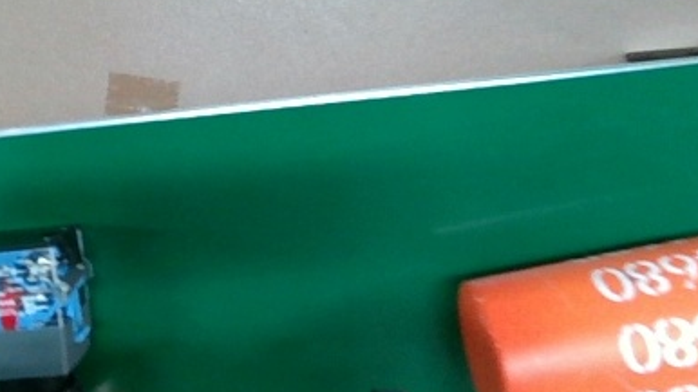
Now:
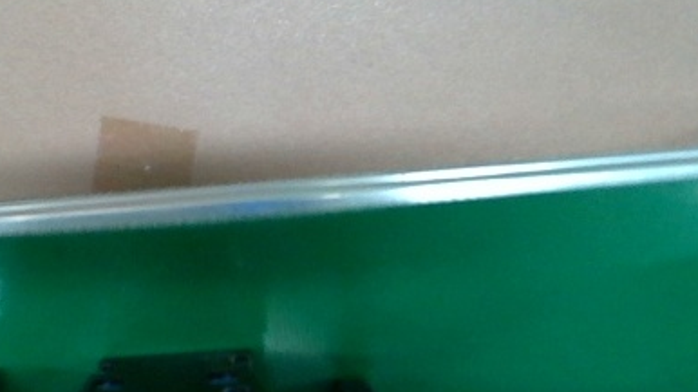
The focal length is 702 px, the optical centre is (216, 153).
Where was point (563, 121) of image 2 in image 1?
[447, 71]
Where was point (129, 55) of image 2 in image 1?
[129, 26]
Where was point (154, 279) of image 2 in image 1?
[146, 161]
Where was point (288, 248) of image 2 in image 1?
[232, 139]
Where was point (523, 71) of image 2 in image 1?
[417, 34]
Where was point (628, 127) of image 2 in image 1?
[494, 74]
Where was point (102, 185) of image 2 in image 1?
hidden
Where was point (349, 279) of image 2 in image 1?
[273, 159]
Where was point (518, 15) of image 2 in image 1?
out of view
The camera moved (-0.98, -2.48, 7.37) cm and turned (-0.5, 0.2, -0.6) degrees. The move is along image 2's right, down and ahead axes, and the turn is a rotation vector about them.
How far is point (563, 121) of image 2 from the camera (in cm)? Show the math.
Same point in image 1: (447, 71)
Lens distortion: small
Corrected for the turn = (447, 71) rotated by (0.5, -0.2, 0.6) degrees = (445, 67)
Disparity in x = 445 - 563 = -118 px
Pixels from centre = 445 - 216 = 229 px
Depth = (focal length * move right - pixels from centre * move ahead) / disparity = (702 * (-0.98) - 229 * 7.37) / (-118) = (-687.96 - 1687.73) / (-118) = -2375.69 / (-118) = 20.1 cm
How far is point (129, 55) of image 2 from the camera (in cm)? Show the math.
Same point in image 1: (129, 26)
Lens distortion: small
Corrected for the turn = (129, 26) rotated by (0.5, -0.2, 0.6) degrees = (128, 19)
Disparity in y = 19 - 55 = -36 px
Pixels from centre = 19 - 153 = -134 px
Depth = (focal length * move down - pixels from centre * move ahead) / disparity = (702 * (-2.48) - (-134) * 7.37) / (-36) = (-1740.96 - (-987.58)) / (-36) = -753.38 / (-36) = 20.9 cm
